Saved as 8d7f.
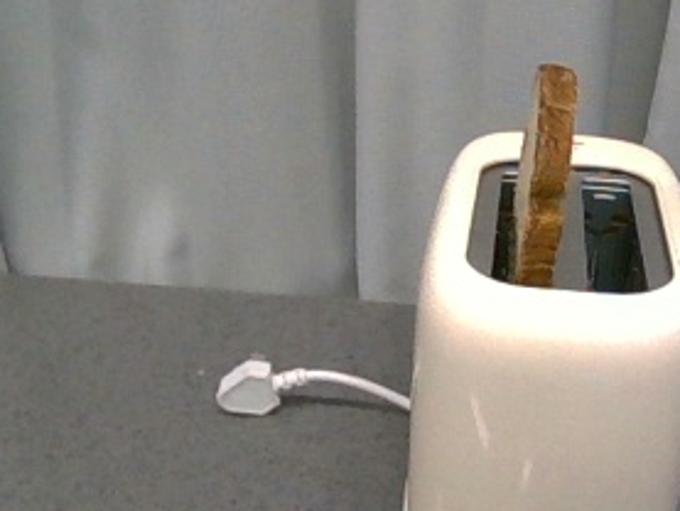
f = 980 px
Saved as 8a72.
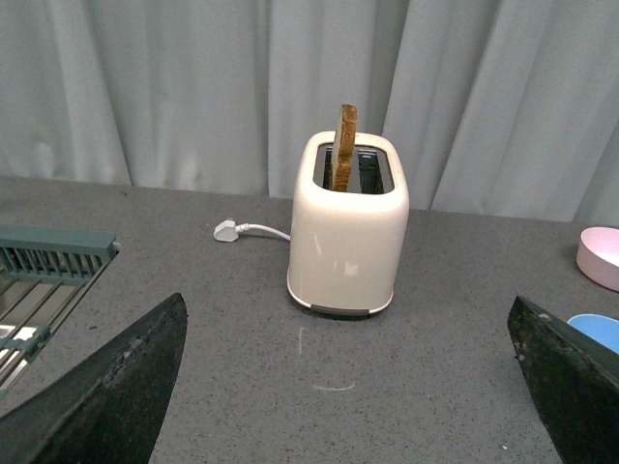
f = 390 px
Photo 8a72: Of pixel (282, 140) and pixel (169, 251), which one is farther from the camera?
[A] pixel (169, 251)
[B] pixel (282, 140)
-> B
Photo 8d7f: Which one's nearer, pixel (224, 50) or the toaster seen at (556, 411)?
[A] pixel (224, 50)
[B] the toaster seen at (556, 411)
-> B
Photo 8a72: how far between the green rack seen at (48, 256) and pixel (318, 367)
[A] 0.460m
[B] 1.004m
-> A
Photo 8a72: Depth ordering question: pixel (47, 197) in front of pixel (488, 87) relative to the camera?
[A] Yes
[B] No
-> B
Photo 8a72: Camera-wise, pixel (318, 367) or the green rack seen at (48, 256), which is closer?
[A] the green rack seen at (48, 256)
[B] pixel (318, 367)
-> B
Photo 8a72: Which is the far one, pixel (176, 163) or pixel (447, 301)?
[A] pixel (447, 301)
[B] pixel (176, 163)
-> B
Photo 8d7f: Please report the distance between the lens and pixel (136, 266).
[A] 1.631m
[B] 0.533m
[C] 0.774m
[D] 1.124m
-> C
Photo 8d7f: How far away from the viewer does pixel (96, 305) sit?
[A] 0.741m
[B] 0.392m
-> A
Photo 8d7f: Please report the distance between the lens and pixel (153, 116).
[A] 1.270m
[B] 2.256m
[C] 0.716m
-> C
